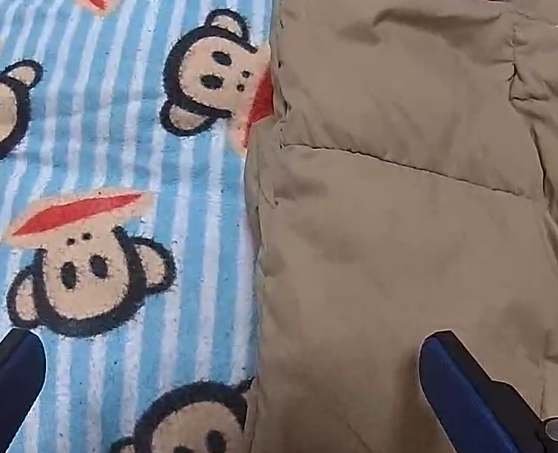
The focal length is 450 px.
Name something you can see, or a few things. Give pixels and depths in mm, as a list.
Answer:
- tan quilted puffer jacket (504,215): 145 mm
- blue striped monkey-print blanket (7,70): 205 mm

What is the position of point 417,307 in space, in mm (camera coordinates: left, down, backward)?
(-43, 25, -134)

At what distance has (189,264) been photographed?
0.192m

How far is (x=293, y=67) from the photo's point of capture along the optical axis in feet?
0.510

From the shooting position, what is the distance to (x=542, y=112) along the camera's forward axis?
16.2 centimetres

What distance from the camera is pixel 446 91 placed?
0.511 feet

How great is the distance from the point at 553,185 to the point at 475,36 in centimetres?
7.1

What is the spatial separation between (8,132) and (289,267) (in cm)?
16.7

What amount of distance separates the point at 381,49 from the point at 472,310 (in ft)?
0.319

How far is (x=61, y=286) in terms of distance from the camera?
17.8 cm

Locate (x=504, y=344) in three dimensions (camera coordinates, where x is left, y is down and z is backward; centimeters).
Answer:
(-7.7, 4.0, -13.6)

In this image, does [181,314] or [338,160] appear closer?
[338,160]

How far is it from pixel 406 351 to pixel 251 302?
0.260ft

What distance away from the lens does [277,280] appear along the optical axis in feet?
0.464

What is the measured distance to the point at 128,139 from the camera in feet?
0.687

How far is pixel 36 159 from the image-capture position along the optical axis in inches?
7.93

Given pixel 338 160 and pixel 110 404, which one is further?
pixel 110 404
